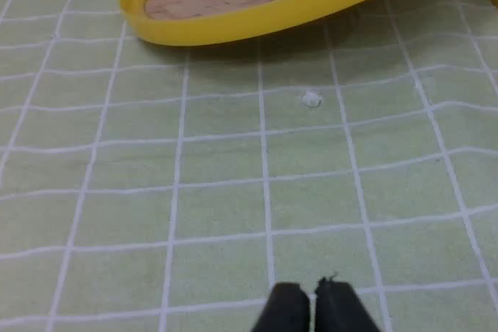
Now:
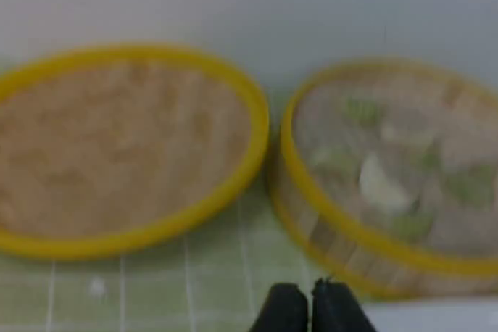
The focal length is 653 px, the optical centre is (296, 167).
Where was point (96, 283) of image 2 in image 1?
[309, 93]
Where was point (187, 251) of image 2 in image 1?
[408, 57]
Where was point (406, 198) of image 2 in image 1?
out of view
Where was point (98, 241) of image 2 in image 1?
[307, 2]
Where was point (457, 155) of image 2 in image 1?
out of view
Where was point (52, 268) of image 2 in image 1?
[258, 84]
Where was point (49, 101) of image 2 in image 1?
out of view
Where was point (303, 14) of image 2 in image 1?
out of view
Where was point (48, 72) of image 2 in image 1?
out of view
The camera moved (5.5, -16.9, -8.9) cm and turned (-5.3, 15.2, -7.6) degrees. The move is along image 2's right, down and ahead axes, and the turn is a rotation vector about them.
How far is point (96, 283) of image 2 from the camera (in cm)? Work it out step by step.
Same point in image 1: (309, 93)
Lens distortion: small
Corrected for the turn = (309, 93) rotated by (5.3, -15.2, 7.6) degrees = (146, 18)
Disparity in y = 18 - 283 = -265 px
Pixels from centre = 18 - 167 = -149 px
Depth = (focal length * move down - pixels from centre * move ahead) / disparity = (653 * (-16.9) - (-149) * (-8.9)) / (-265) = (-11035.7 - 1326.1) / (-265) = -12361.8 / (-265) = 46.6 cm
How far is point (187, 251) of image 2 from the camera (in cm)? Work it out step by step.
Same point in image 1: (408, 57)
Lens distortion: small
Corrected for the turn = (408, 57) rotated by (5.3, -15.2, 7.6) degrees = (252, 0)
Disparity in y = 0 - 251 = -251 px
Pixels from centre = 0 - 167 = -167 px
Depth = (focal length * move down - pixels from centre * move ahead) / disparity = (653 * (-16.9) - (-167) * (-8.9)) / (-251) = (-11035.7 - 1486.3) / (-251) = -12522 / (-251) = 49.9 cm
